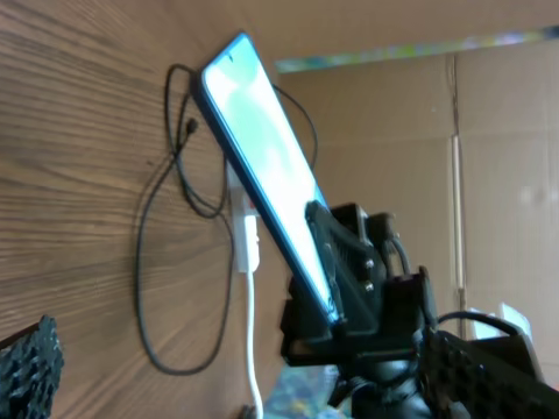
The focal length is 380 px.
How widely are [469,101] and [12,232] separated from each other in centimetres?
102.8

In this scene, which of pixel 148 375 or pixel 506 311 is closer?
pixel 148 375

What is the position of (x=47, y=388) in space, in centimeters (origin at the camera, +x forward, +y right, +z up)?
(8.4, -5.5, -4.2)

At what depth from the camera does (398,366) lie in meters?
0.250

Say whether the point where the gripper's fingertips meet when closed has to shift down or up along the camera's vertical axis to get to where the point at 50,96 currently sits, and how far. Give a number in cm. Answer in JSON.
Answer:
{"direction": "up", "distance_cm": 11.3}

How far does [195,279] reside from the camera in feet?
1.556

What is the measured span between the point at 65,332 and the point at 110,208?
0.343ft

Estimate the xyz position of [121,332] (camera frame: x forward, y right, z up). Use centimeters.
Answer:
(32.0, -13.9, -10.8)

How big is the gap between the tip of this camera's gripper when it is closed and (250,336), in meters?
0.628

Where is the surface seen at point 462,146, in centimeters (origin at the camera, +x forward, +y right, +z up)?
(98.1, 45.2, 15.8)

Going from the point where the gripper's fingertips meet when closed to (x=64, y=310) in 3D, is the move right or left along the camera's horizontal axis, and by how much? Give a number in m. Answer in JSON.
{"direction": "left", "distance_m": 0.143}

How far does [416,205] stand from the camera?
1.003 m

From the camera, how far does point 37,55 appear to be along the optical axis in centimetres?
23.9

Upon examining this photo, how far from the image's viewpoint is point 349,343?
22.9 centimetres

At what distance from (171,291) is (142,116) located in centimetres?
19.1

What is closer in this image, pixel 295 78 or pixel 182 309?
pixel 182 309

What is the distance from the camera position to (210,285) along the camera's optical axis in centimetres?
52.2

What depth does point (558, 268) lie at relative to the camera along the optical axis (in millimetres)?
945

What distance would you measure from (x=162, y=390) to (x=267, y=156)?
0.314m

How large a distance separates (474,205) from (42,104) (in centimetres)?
97.6

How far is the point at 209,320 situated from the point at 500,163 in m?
0.820

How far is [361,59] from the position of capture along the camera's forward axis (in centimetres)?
102.4

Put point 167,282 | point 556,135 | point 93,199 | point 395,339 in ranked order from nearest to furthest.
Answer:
point 395,339
point 93,199
point 167,282
point 556,135

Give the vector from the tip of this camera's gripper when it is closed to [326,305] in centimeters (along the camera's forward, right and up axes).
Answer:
(12.2, 3.6, -2.0)

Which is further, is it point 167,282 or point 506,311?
point 506,311

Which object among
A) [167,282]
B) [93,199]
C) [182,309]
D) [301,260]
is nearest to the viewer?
[301,260]

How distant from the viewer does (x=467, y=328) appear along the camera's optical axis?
980 mm
